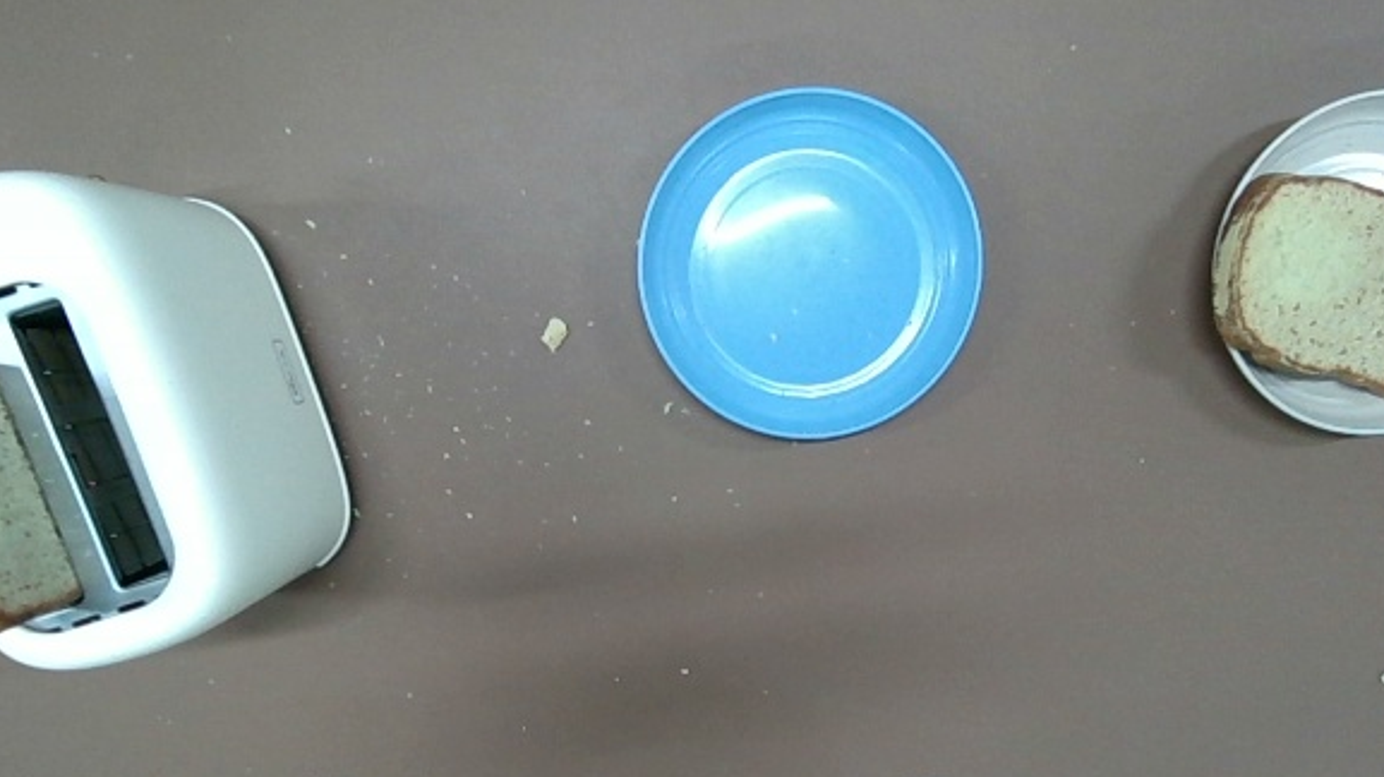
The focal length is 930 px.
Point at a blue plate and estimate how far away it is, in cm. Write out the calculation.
Pixel: (811, 248)
Opposite edges: (810, 89), (810, 437)
Size in pixels = 437 - 89 = 348 px
Physical size ~ 19.8 cm
Depth = focal length * physical size / size in pixels = 930 * 19.8 / 348 = 52.9 cm
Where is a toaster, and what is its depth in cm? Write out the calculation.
Pixel: (123, 310)
Opposite edges: (67, 178), (190, 637)
Size in pixels = sqrt((190 - 67)**2 + (637 - 178)**2) = 475 px
Physical size ~ 20.9 cm
Depth = focal length * physical size / size in pixels = 930 * 20.9 / 475 = 40.9 cm
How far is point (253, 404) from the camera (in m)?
0.471
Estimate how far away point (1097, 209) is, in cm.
55.1
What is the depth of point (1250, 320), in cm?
51.8
